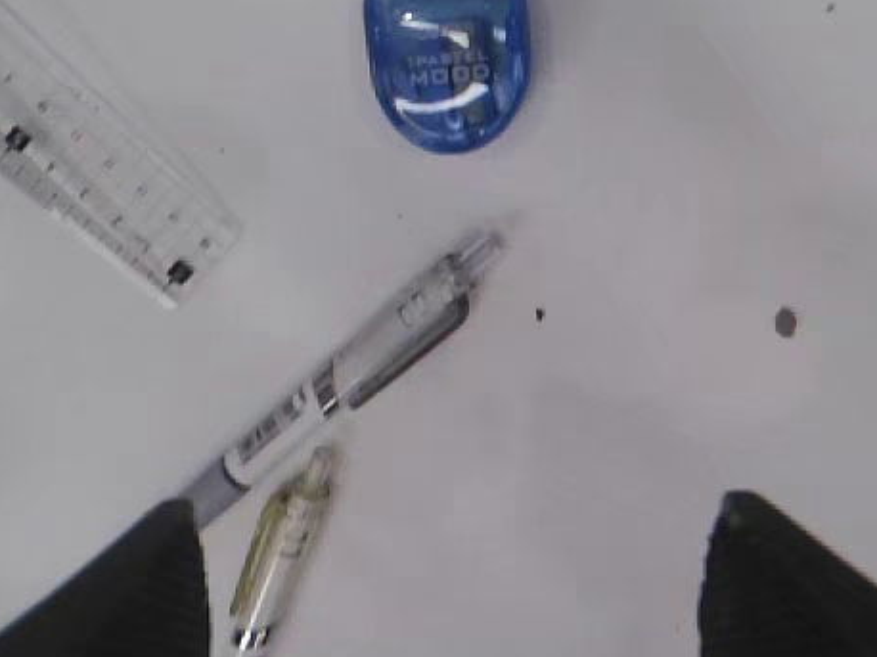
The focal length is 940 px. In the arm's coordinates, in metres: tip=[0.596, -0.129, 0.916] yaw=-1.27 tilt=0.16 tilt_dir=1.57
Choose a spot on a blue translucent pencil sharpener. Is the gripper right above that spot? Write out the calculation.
Blue translucent pencil sharpener: pixel (447, 31)
Going straight down, the gripper lands at: (513, 246)
Offset right in the image ≈ -0.015 m
Offset up in the image ≈ 0.052 m
Image right, in the arm's axes = (cos(yaw), sin(yaw)) = (cos(-1.27), sin(-1.27)) = (0.296, -0.955)
Image up, in the arm's axes = (-sin(yaw), cos(yaw)) = (0.955, 0.296)
Move = offset right × image right + offset up × image up = -0.015 × (0.296, -0.955) + 0.052 × (0.955, 0.296) = (0.045, 0.030) m
Target = tip + move = (0.596, -0.129) + (0.045, 0.030) = (0.641, -0.099) m
Length of the move = √(0.045² + 0.030²) = 0.054 m
Lined up (within 0.02 m)? 0.054 ≥ 0.02, so no
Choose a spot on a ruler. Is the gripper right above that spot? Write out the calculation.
Ruler: pixel (18, 104)
Going straight down, the gripper lands at: (513, 246)
Offset right in the image ≈ -0.127 m
Offset up in the image ≈ 0.031 m
Image right, in the arm's axes = (cos(yaw), sin(yaw)) = (cos(-1.27), sin(-1.27)) = (0.296, -0.955)
Image up, in the arm's axes = (-sin(yaw), cos(yaw)) = (0.955, 0.296)
Move = offset right × image right + offset up × image up = -0.127 × (0.296, -0.955) + 0.031 × (0.955, 0.296) = (-0.008, 0.130) m
Target = tip + move = (0.596, -0.129) + (-0.008, 0.130) = (0.588, 0.001) m
Length of the move = √((-0.008)² + 0.130²) = 0.130 m
Lined up (within 0.02 m)? 0.130 ≥ 0.02, so no
